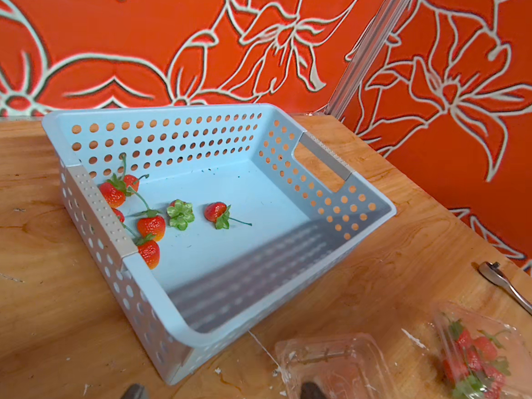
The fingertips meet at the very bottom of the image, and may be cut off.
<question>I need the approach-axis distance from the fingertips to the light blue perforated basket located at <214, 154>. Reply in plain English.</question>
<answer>Approximately 12.7 in.</answer>
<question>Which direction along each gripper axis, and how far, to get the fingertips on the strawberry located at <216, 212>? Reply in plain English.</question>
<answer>It's 0.3 in left, 2.0 in down and 9.4 in forward.</answer>
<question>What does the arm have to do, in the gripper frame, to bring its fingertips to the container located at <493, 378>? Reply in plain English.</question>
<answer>In the gripper's frame, the offset from the fingertips to the container located at <493, 378> is 9.8 in right, 6.2 in down and 5.1 in forward.</answer>
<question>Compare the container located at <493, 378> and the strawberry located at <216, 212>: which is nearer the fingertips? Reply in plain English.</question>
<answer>The strawberry, it's closer.</answer>
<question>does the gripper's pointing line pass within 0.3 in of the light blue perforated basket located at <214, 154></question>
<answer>no</answer>
